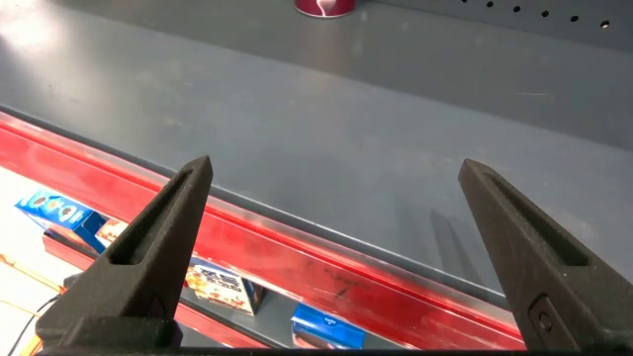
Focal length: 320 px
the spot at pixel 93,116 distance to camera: 20.5 cm
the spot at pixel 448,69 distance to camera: 24.3 cm
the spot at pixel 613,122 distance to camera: 21.0 cm
